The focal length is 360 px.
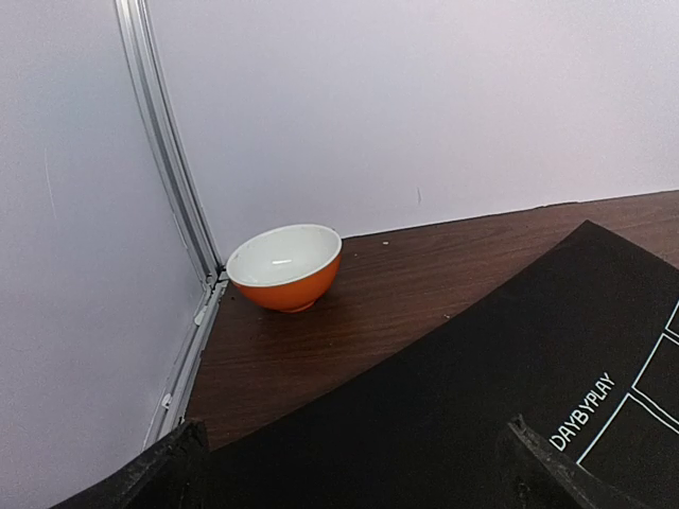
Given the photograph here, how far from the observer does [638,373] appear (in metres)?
0.198

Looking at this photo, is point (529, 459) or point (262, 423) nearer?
point (529, 459)

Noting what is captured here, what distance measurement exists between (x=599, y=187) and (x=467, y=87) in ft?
0.926

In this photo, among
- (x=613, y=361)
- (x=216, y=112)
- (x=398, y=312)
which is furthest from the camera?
(x=216, y=112)

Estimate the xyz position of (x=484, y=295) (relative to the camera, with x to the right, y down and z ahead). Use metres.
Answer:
(0.130, 0.029, 0.328)

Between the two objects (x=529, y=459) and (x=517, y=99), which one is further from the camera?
(x=517, y=99)

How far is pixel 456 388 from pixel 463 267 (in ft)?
0.562

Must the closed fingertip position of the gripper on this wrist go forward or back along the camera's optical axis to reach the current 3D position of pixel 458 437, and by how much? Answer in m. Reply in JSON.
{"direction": "forward", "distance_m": 0.106}

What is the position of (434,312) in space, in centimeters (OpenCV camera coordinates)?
(7.8, 4.3, 32.0)

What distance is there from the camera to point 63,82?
0.216 m

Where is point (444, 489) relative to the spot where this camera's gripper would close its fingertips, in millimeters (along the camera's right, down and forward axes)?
(53, 76, 78)

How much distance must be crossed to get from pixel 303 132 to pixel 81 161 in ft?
0.863

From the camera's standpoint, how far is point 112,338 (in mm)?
265

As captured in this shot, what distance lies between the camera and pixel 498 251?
38.8 cm

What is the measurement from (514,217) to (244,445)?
423mm

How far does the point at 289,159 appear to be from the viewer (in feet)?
1.439

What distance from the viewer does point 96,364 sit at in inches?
9.22

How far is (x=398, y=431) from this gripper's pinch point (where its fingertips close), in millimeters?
134

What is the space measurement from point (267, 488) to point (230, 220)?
371 millimetres

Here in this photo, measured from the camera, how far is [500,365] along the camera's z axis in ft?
0.784

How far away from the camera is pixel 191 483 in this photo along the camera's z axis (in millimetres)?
81

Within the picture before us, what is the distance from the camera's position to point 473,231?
17.09 inches

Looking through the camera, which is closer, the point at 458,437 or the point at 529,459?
the point at 529,459

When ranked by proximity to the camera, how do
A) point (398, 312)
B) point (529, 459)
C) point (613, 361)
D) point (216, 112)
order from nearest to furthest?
1. point (529, 459)
2. point (613, 361)
3. point (398, 312)
4. point (216, 112)

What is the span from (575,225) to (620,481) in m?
0.353

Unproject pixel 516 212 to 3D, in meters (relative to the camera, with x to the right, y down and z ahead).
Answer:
(0.235, -0.074, 0.464)

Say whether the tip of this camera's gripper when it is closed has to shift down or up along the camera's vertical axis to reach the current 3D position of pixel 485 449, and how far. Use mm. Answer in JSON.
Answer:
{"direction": "down", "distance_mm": 60}
